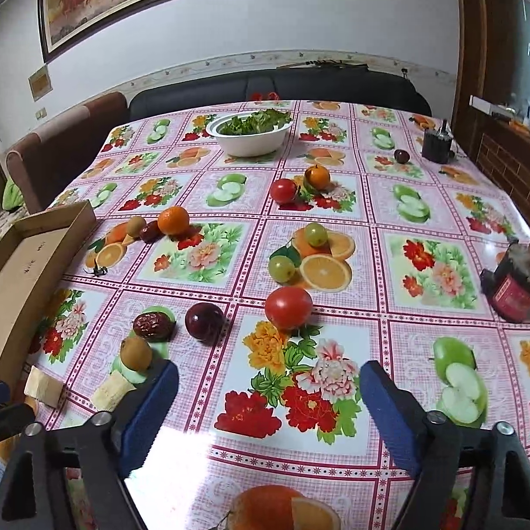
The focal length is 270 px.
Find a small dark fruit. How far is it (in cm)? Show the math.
Position in the image: (204, 320)
Opposite edges: (187, 311), (220, 330)
Span in the image = √((220 − 187)² + (330 − 311)²) = 38 px
Real span ≈ 2.8 cm
Depth = focal length × real span ÷ span in the image = 270 × 2.8 ÷ 38 = 19.9 cm
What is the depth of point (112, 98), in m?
1.26
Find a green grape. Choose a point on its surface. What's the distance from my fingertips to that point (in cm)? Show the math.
Where the fingertips would meet: pixel (271, 364), depth ≈ 12.9 cm
Green grape: pixel (282, 268), depth ≈ 22.4 cm
Forward = object depth − fingertip depth = 22.4 − 12.9 = 9.5 cm
Right of the fingertips ≈ 1.0 cm
Down from the fingertips ≈ -5.5 cm
Total distance = √(forward² + right² + down²) = √(9.5² + 1.0² + (-5.5)²) = 11.0 cm
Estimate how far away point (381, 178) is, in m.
0.34
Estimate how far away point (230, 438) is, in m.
0.15
